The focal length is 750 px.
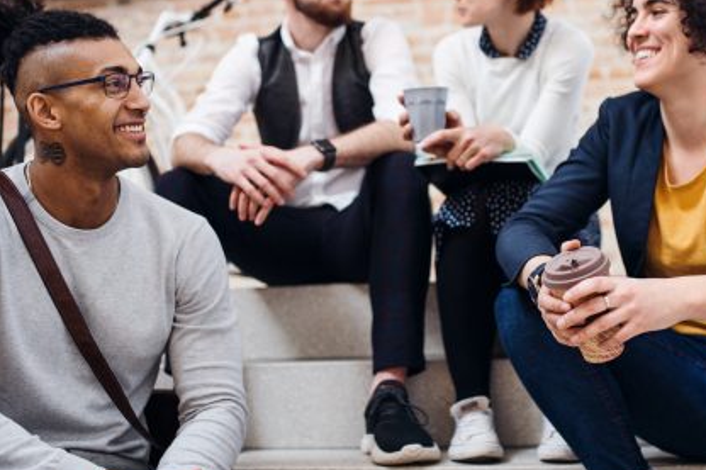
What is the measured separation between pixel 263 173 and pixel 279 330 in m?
0.48

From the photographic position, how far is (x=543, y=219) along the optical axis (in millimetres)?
1381

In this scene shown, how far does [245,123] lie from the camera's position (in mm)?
4293

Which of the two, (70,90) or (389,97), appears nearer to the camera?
(70,90)

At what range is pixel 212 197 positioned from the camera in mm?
1826

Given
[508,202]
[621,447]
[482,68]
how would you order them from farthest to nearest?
[482,68] → [508,202] → [621,447]

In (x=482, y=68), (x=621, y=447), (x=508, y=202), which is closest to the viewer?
(x=621, y=447)

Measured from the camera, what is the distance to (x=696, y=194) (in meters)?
1.30

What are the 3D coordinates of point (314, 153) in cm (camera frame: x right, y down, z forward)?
(-9, -19, 176)

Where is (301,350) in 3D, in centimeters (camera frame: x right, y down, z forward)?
(-13, 30, 196)

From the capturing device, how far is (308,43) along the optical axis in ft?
7.03

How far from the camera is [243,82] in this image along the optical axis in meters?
2.08

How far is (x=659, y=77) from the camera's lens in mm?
1313

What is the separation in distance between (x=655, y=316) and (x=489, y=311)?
22.6 inches

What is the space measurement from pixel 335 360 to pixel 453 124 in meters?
0.64

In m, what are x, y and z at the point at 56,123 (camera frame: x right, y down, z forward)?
(-0.50, -0.19, 1.30)

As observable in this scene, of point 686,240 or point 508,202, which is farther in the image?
point 508,202

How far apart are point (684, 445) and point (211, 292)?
0.88 meters

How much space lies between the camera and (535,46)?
6.29 ft

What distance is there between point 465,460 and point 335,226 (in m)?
0.67

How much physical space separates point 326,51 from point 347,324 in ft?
2.58

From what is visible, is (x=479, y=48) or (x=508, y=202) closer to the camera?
(x=508, y=202)

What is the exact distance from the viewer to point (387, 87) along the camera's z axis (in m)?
2.00
